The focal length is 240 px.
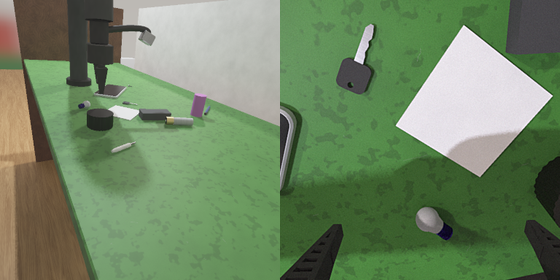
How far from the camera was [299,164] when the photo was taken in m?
0.185

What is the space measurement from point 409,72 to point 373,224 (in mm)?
133

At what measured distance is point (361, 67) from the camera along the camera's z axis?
15.5 centimetres

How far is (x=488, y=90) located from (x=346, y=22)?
100 mm

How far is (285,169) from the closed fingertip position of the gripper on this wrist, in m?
0.119

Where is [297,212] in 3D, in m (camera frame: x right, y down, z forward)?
(-0.103, 0.061, 0.203)

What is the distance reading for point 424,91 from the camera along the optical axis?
163mm

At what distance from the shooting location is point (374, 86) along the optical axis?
0.163 m

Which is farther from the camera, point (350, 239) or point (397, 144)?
point (350, 239)

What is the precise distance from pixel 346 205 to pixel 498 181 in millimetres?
127

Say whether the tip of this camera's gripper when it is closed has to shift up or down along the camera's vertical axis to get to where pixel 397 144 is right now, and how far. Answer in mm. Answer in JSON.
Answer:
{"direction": "up", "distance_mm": 49}

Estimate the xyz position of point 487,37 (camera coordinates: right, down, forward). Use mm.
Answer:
(43, -65, 153)

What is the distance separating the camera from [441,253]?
22.8 cm

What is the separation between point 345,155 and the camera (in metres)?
0.183

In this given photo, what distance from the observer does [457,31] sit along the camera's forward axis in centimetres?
15.1

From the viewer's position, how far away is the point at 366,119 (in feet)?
0.566

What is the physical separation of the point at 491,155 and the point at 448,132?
39 mm

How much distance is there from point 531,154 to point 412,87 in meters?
0.105

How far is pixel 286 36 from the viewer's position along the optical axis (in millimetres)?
149

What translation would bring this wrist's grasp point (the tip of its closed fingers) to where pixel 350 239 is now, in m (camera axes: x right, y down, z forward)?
(-0.071, 0.037, 0.072)

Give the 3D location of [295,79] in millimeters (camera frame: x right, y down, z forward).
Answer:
(-83, -40, 159)

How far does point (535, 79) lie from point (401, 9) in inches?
3.90

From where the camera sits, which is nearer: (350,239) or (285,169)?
(285,169)
